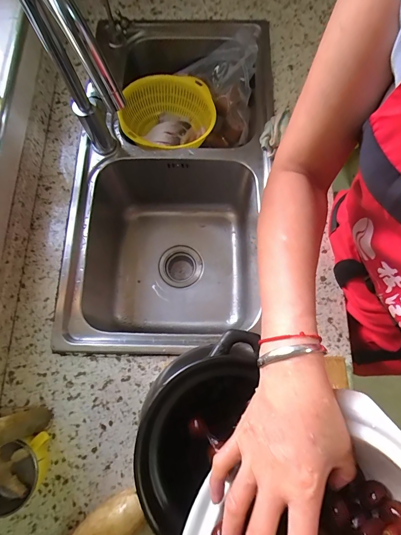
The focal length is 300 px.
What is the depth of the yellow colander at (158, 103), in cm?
69.8
